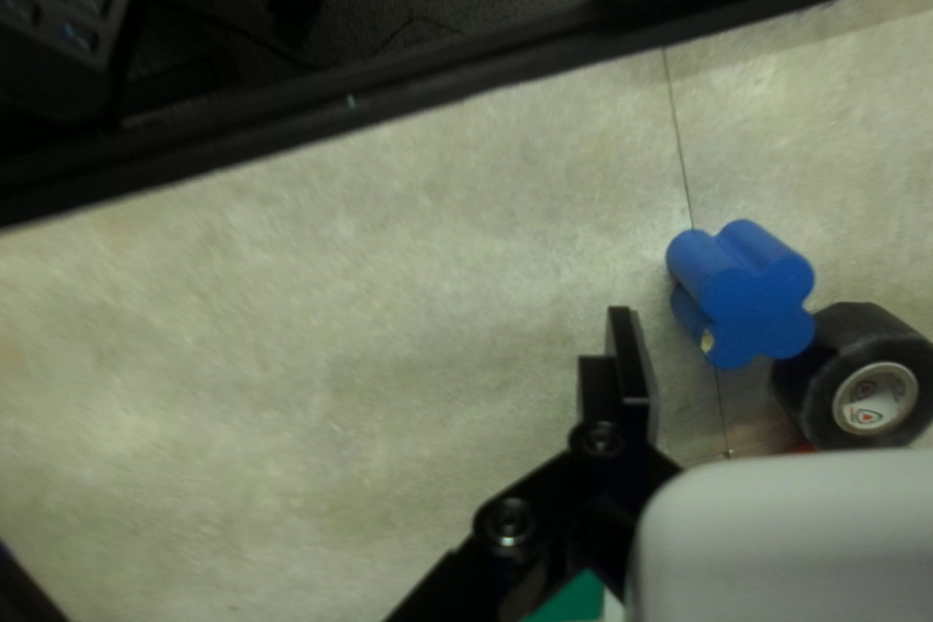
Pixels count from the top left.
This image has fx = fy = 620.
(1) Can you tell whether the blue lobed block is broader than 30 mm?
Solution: yes
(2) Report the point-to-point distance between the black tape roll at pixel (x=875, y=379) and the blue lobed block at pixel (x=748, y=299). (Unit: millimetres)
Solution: It's about 73 mm.
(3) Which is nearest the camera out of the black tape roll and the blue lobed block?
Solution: The blue lobed block is closer.
